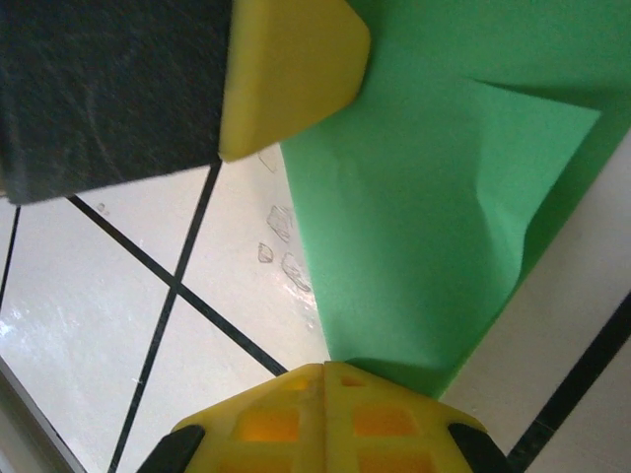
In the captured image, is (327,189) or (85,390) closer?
(327,189)

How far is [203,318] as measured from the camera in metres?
0.119

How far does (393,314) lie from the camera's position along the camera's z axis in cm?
8.3

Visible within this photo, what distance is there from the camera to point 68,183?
2.40 inches

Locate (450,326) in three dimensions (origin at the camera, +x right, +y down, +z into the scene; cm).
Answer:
(2.7, 1.7, 7.7)

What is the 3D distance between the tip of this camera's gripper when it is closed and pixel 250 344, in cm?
2.7

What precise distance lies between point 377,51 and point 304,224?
0.139ft

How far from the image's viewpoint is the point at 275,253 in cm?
10.4

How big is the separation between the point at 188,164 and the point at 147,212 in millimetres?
73

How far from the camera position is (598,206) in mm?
69

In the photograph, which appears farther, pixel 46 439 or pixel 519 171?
pixel 46 439

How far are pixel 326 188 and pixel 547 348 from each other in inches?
2.20

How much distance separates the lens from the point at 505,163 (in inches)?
2.80

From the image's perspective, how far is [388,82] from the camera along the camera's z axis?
8.4 cm

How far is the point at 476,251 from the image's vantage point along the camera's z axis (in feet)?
0.242

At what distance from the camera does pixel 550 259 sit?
7.3cm

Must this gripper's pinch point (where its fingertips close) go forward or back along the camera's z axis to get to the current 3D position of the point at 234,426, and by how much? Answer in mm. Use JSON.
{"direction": "back", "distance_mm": 28}

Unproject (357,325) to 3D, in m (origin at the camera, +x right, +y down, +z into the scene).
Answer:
(0.010, 0.019, 0.089)

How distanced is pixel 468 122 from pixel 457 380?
0.054 metres

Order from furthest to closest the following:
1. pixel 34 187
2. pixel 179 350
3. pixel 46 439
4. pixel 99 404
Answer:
pixel 46 439 > pixel 99 404 > pixel 179 350 > pixel 34 187

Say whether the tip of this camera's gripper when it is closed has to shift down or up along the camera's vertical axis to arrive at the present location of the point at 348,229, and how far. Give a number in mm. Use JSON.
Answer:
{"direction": "up", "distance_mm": 37}

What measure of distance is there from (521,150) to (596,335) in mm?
37

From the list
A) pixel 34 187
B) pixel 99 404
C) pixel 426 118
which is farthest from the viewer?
pixel 99 404

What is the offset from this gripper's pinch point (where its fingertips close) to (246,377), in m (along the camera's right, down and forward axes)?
(-0.022, 0.005, 0.019)

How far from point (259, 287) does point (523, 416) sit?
6.8cm

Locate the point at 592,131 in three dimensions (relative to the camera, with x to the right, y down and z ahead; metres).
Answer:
(0.049, -0.019, 0.068)

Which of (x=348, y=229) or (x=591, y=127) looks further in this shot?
(x=348, y=229)
